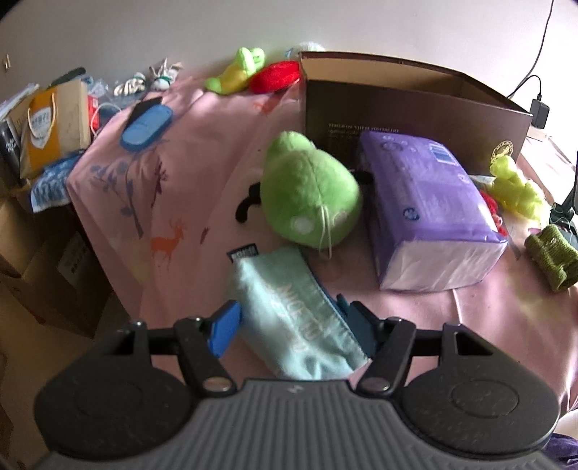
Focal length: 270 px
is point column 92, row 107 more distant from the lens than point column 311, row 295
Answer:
Yes
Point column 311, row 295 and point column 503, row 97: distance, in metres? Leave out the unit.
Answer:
0.424
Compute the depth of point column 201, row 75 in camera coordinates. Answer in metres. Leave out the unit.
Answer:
0.674
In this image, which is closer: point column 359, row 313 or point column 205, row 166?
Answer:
point column 359, row 313
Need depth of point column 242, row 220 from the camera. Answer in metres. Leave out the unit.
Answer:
0.253
